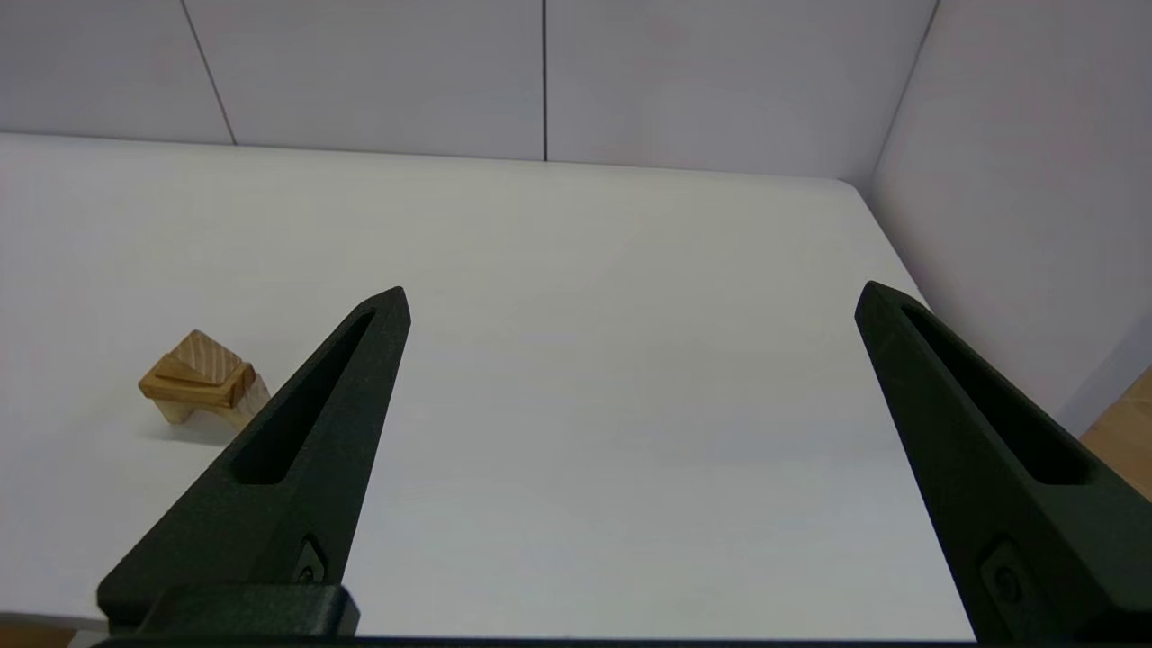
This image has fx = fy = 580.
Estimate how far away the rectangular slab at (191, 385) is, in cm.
34.8
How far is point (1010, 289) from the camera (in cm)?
44.9
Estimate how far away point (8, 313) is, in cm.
47.4
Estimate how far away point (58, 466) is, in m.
0.359
